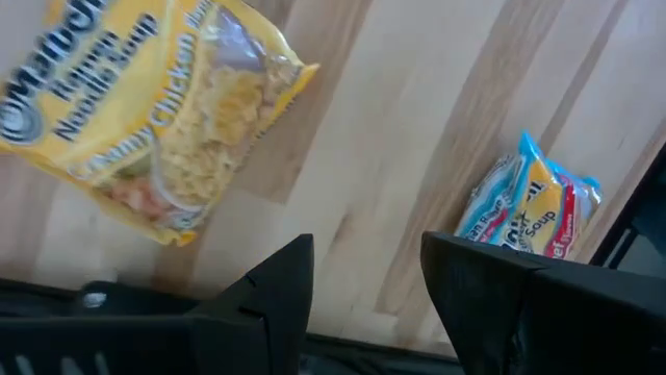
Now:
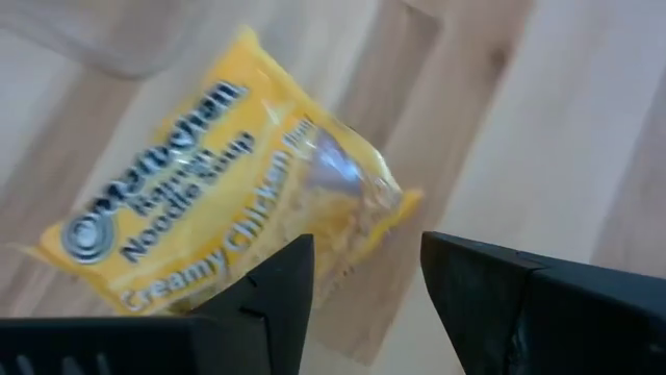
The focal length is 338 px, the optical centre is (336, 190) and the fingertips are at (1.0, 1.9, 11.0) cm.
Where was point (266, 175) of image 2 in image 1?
[176, 57]
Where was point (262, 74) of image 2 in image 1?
out of view
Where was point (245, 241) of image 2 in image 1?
[168, 117]
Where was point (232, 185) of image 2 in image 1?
[145, 68]
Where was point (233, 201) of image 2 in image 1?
[150, 83]
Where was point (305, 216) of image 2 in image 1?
[217, 93]
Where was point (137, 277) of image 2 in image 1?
[77, 153]
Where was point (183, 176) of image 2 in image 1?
[94, 60]
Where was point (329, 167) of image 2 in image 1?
[233, 46]
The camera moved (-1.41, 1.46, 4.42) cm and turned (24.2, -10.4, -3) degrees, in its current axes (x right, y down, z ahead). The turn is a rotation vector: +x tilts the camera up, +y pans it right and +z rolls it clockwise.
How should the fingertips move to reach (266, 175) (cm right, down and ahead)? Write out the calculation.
Match in image 1: (176, 57)
Lens distortion: small
Without the rotation = (176, 57) rotated by (-24.2, 10.4, 3) degrees = (257, 204)
Shift in y = 204 − 175 = 29 px
Pixels from centre = 204 − 190 = 14 px
Depth = (focal length × move down − pixels from centre × move ahead) ÷ shift = (338 × 1.46 − 14 × 4.42) ÷ 29 = (493.48 − 61.88) ÷ 29 = 431.6 ÷ 29 = 14.9 cm
Right of the camera = (x − centre x) × depth ÷ focal length = (266 − 336) × 14.9 ÷ 338 = -3.1 cm
Down from the camera = (y − centre y) × depth ÷ focal length = (175 − 190) × 14.9 ÷ 338 = -0.7 cm
Offset = (right, down, depth) − fingertips = (-3.1, -0.7, 14.9) − (1.0, 1.9, 11.0) = (-4.1, -2.6, 3.9) cm
Between the fingers? no
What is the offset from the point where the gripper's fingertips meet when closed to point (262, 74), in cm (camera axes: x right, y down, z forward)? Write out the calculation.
Match in image 1: out of view, so can't triangulate
Depth by eye ≈ 14.5 cm
Right of the camera = (x − centre x) × depth ÷ focal length = (262 − 336) × 14.5 ÷ 338 = -3.2 cm
Down from the camera = (y − centre y) × depth ÷ focal length = (74 − 190) × 14.5 ÷ 338 = -5.0 cm
Offset = (right, down, depth) − fingertips = (-3.2, -5.0, 14.5) − (1.0, 1.9, 11.0) = (-4.2, -6.9, 3.5) cm
Between the fingers? no
